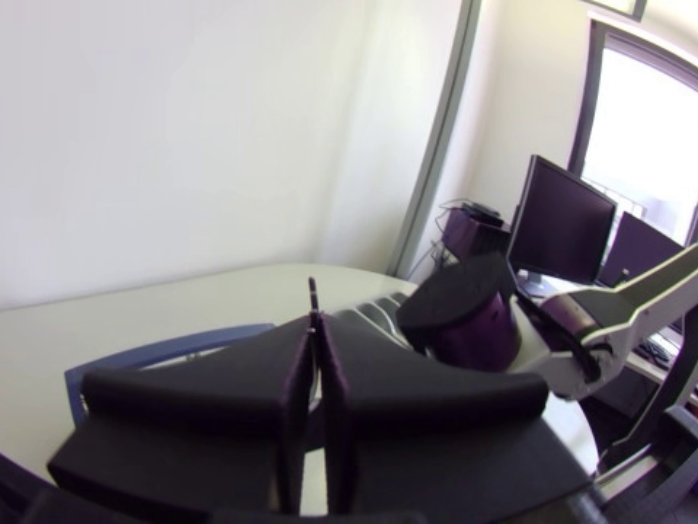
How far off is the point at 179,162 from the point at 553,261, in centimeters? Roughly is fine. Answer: 143 cm
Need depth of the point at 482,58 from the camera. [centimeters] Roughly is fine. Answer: 161 cm
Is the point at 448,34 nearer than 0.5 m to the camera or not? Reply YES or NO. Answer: NO
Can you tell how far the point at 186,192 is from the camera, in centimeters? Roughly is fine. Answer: 63 cm
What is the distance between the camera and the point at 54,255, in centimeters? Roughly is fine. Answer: 43 cm
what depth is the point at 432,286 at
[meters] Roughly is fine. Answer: 0.20 m
